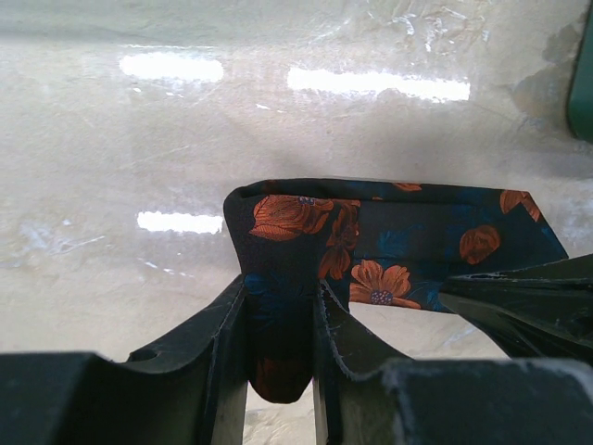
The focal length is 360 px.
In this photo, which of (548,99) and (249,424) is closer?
(548,99)

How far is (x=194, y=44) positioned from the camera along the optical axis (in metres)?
0.17

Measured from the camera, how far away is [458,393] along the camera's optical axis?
1.22 inches

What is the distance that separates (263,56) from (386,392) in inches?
6.94

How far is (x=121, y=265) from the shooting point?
200mm

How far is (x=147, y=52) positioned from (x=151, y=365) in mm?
161

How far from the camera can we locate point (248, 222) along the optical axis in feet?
0.36

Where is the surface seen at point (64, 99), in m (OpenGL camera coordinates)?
(-0.117, 0.062, -0.175)

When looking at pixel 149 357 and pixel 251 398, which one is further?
pixel 251 398

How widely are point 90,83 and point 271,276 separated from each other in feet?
0.46

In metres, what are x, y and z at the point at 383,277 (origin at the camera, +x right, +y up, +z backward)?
(0.046, -0.030, -0.207)

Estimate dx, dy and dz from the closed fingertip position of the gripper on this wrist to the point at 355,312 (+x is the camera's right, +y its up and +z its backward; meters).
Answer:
(0.041, -0.029, -0.073)

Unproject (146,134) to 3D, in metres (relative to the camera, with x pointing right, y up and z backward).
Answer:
(-0.079, 0.046, -0.183)

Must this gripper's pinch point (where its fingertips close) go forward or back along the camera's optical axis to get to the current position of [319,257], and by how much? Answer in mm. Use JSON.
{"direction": "back", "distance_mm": 25}

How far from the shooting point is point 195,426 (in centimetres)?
6.1

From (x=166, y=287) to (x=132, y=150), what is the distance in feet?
0.26

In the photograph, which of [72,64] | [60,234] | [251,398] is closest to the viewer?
[72,64]

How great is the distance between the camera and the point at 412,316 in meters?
0.23

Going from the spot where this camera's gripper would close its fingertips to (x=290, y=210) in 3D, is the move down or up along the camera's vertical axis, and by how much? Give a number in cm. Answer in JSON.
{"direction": "up", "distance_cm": 2.9}

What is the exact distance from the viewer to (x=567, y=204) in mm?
213

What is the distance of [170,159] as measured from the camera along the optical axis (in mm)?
187

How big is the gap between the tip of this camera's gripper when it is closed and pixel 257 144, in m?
0.08

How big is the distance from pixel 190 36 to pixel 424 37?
0.12 m

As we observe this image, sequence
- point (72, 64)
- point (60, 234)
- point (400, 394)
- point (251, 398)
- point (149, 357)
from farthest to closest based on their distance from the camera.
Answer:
point (251, 398), point (60, 234), point (72, 64), point (149, 357), point (400, 394)

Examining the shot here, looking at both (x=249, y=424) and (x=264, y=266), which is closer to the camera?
(x=264, y=266)

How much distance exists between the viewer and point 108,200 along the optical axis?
0.623 feet

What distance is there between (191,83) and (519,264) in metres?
0.20
